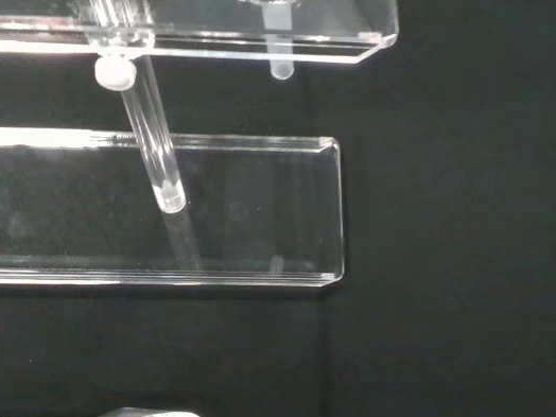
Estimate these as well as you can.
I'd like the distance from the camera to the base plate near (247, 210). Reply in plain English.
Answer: Around 385 mm.
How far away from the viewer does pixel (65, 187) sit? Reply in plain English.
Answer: Pixel (65, 187) sits about 389 mm away.
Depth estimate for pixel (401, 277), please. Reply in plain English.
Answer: The depth is 369 mm.
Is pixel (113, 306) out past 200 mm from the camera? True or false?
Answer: True
